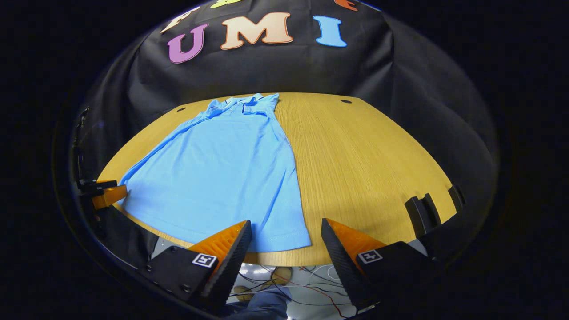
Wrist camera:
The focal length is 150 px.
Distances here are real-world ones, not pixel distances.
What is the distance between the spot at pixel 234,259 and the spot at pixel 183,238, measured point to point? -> About 0.101 metres
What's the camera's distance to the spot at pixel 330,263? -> About 0.109 metres
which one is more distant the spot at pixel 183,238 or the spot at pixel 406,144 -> The spot at pixel 406,144
